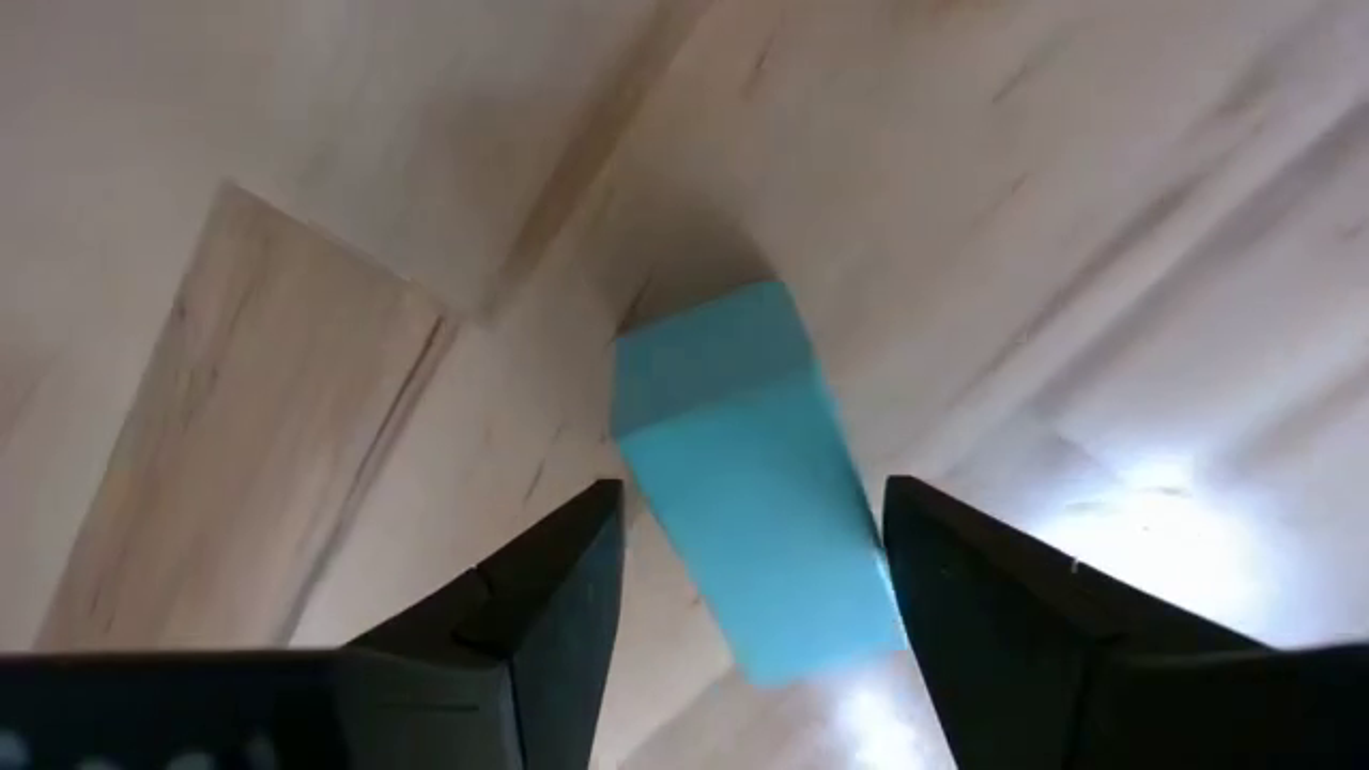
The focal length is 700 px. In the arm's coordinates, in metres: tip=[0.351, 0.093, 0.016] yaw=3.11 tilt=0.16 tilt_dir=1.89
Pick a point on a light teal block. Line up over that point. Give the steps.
Light teal block: at (745, 510)
Where the gripper would land: (765, 504)
Gap right in the picture ≈ -0.004 m
Gap up in the picture ≈ 0.004 m
Picture right, in the arm's axes = (cos(yaw), sin(yaw)) = (cos(3.11), sin(3.11)) = (-1.000, 0.032)
Picture up, in the arm's axes = (-sin(yaw), cos(yaw)) = (-0.032, -1.000)
Move = gap right × picture right + gap up × picture up = -0.004 × (-1.000, 0.032) + 0.004 × (-0.032, -1.000) = (0.004, -0.004) m
Target = tip + move = (0.351, 0.093) + (0.004, -0.004) = (0.355, 0.089) m
Length of the move = √(0.004² + (-0.004)²) = 0.006 m
Lined up to begin with (within 0.02 m)? 0.006 < 0.02, so yes
